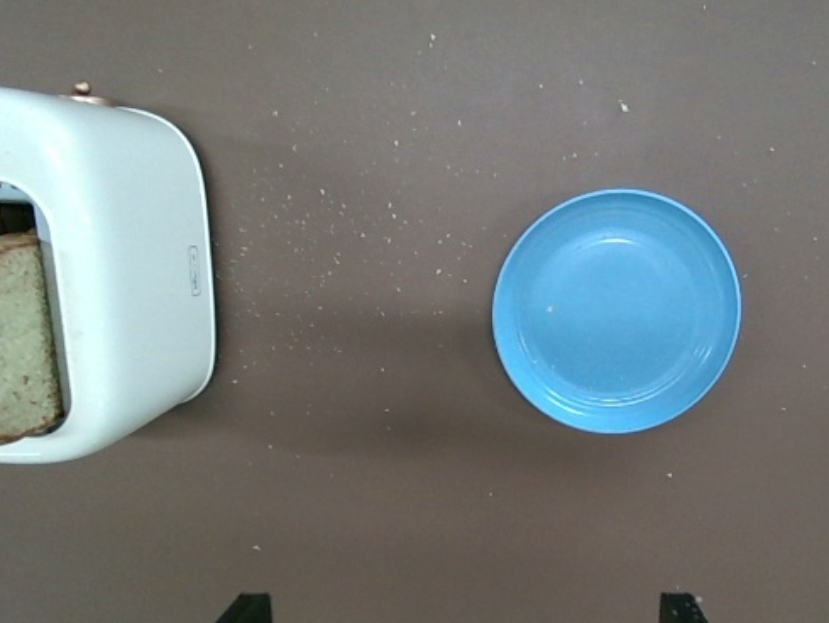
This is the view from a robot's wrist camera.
Query: Should a person facing the camera turn right to look at the toaster?
Result: yes
Query: Of the gripper's left or right sides in the wrist camera view, which one has the toaster?
Result: left
Query: Taking x to grow rightward, would the offset dx = x_centre - x_object for the blue plate at 618,292 be positive or negative?
Result: negative
